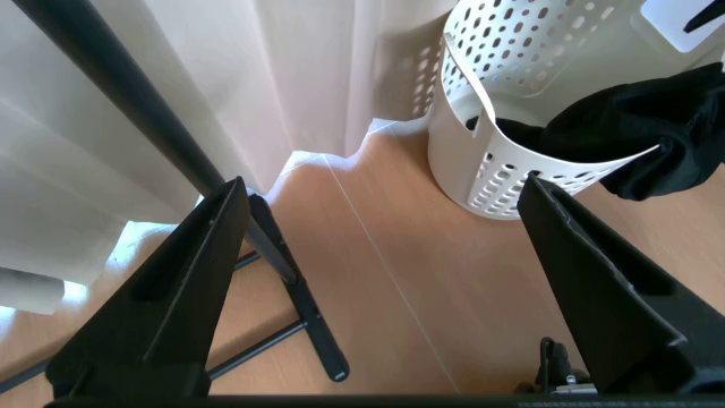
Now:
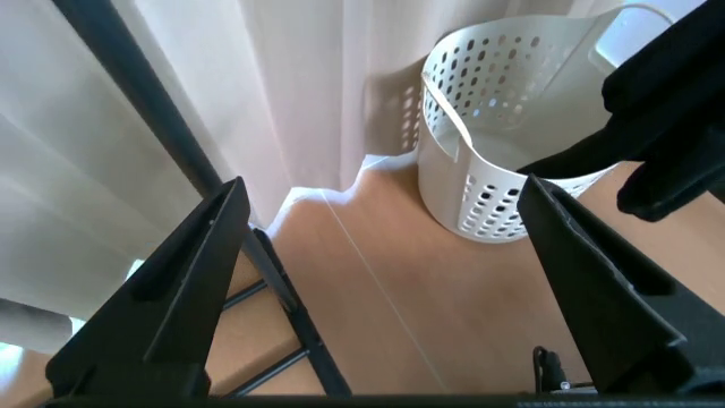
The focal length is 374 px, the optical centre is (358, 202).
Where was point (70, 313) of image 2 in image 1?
[63, 277]
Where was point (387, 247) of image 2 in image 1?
[392, 219]
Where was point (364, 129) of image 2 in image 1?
[372, 93]
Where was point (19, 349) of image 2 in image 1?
[11, 310]
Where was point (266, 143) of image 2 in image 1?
[266, 105]
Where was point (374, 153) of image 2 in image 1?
[382, 117]
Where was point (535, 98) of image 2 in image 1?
[562, 63]
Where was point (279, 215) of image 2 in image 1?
[279, 180]
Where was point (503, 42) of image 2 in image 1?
[534, 0]
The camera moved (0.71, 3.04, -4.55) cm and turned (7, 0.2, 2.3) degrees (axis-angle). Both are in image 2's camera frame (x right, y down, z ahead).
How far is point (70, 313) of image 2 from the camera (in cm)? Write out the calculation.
Same point in image 1: (63, 277)
Lens distortion: small
Corrected for the turn = (63, 277) rotated by (-7, -0.2, -2.3) degrees = (55, 339)
Shift in y = 339 - 313 = 26 px
Pixels from centre = 339 - 202 = 137 px
Depth = (focal length · move down - pixels from centre · move ahead) / shift = (374 · 3.04 - 137 · (-4.55)) / 26 = (1136.96 - (-623.35)) / 26 = 1760.31 / 26 = 67.7 cm
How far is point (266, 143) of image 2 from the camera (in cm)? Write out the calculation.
Same point in image 1: (266, 105)
Lens distortion: small
Corrected for the turn = (266, 105) rotated by (-7, -0.2, -2.3) degrees = (264, 156)
Shift in y = 156 - 143 = 13 px
Pixels from centre = 156 - 202 = -46 px
Depth = (focal length · move down - pixels from centre · move ahead) / shift = (374 · 3.04 - (-46) · (-4.55)) / 13 = (1136.96 - 209.3) / 13 = 927.66 / 13 = 71.4 cm
